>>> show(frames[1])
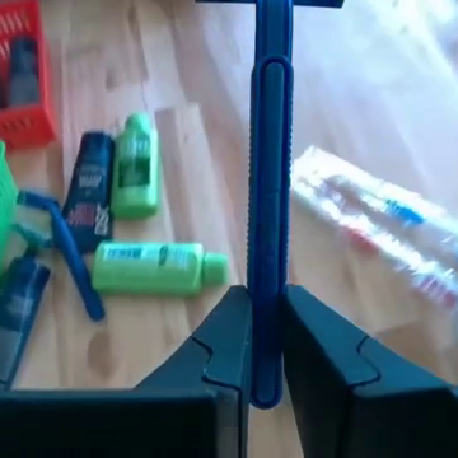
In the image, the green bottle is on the left.
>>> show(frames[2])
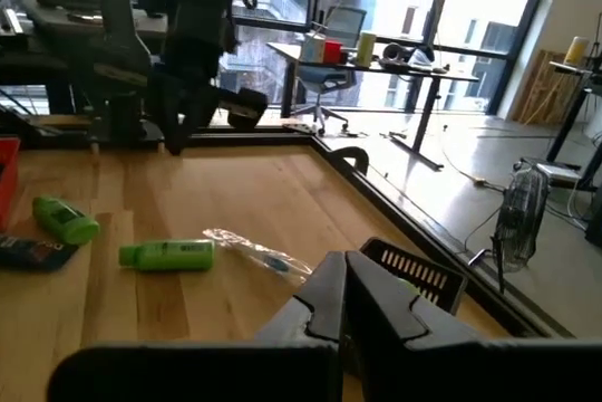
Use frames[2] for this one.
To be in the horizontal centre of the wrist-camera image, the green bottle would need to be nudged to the right.
